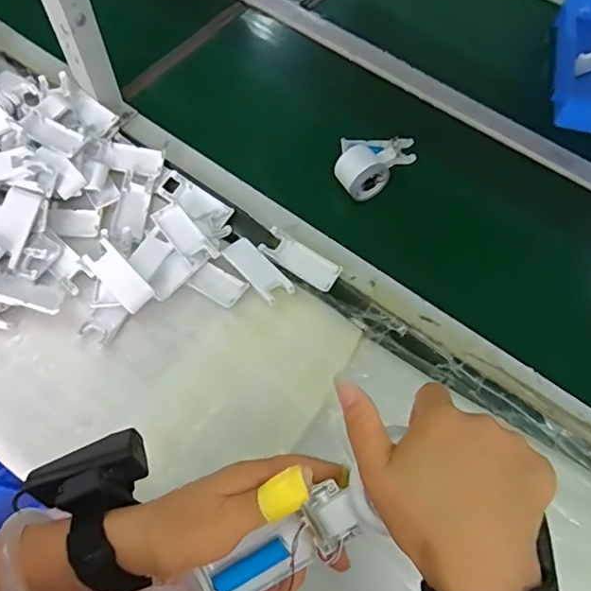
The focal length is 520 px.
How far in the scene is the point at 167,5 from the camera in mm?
1089

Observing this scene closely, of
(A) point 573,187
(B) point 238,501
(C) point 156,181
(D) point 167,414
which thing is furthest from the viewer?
(A) point 573,187

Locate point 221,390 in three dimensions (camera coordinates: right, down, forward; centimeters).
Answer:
(-8.4, 10.9, 59.5)

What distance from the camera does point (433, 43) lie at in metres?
0.921

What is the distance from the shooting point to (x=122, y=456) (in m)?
0.328

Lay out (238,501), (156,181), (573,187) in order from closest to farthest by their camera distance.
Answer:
(238,501), (156,181), (573,187)

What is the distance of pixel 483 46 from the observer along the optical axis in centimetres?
92.8

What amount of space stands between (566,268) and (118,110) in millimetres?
706

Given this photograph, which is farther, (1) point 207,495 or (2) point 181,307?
(2) point 181,307

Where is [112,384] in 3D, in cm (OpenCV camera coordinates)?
(-20.8, 10.1, 58.8)

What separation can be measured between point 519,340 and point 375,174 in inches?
13.30

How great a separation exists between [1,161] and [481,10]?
0.823 meters

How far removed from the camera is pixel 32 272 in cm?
62.9

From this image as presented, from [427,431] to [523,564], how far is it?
74 millimetres

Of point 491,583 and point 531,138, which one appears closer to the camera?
point 491,583

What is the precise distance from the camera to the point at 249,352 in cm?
61.1

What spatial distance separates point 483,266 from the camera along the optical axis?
84.5 cm

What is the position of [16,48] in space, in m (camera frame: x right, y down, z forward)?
(-0.460, -0.405, 0.875)

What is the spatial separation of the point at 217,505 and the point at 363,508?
0.084m

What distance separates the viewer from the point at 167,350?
605 mm

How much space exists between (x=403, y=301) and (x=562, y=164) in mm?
366

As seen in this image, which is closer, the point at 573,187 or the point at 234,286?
the point at 234,286

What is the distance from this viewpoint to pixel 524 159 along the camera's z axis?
0.806 metres
